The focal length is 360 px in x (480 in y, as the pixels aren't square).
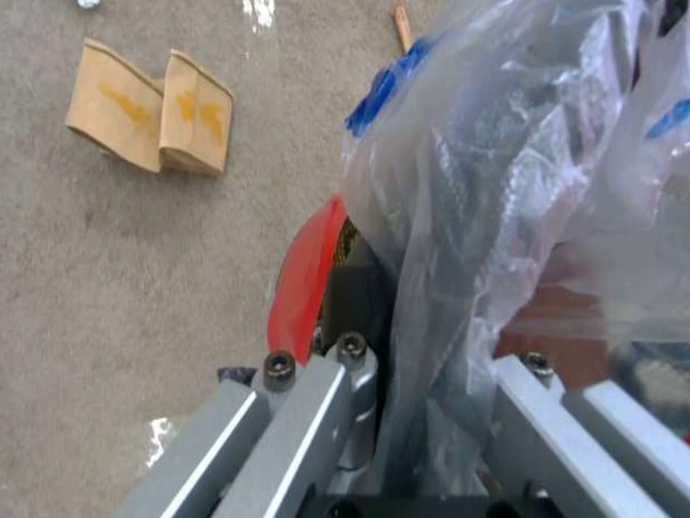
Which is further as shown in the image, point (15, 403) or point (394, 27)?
point (394, 27)

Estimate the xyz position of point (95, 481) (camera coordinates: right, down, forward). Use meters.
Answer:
(-0.253, 0.169, 0.363)

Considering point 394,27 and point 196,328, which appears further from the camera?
point 394,27

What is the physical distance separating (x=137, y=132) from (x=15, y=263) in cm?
16.2

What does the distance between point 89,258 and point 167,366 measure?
120 mm

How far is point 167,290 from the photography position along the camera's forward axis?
1.318 feet

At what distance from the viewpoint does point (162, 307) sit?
39.8 centimetres

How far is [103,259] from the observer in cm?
38.9

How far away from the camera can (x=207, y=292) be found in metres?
0.41

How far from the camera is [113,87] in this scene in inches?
14.11

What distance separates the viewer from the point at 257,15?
0.47 meters

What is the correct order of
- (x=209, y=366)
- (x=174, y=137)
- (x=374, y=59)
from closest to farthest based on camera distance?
(x=174, y=137)
(x=209, y=366)
(x=374, y=59)

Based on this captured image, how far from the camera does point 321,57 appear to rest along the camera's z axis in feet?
1.58

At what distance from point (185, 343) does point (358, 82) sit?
1.087 ft

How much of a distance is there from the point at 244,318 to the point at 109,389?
14.6 cm

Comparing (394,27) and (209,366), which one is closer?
(209,366)

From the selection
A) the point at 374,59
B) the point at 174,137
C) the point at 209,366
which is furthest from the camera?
the point at 374,59

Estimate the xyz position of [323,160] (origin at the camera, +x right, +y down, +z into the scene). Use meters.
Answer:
(-0.028, -0.096, 0.467)

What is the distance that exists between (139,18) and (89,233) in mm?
200

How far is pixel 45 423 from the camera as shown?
359 millimetres

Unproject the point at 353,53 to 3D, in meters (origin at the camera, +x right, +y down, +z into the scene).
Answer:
(0.012, -0.212, 0.493)

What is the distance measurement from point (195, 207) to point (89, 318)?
13.9cm

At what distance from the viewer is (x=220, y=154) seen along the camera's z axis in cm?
41.1
